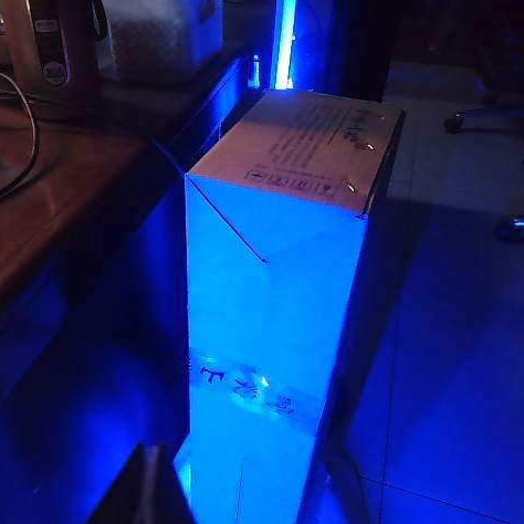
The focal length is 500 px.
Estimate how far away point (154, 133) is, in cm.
43.4
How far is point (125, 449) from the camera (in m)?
0.72
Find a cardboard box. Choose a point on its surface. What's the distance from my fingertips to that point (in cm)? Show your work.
Where the fingertips would meet: pixel (150, 452), depth ~ 9.6 cm
Cardboard box: pixel (291, 281), depth ~ 32.6 cm
Ahead = object depth - fingertip depth = 32.6 - 9.6 = 23.0 cm
Right of the fingertips ~ 7.0 cm
Down from the fingertips ~ -2.1 cm
Total distance = sqrt(ahead**2 + right**2 + down**2) = sqrt(23.0**2 + 7.0**2 + (-2.1)**2) = 24.1 cm
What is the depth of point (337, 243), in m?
0.29
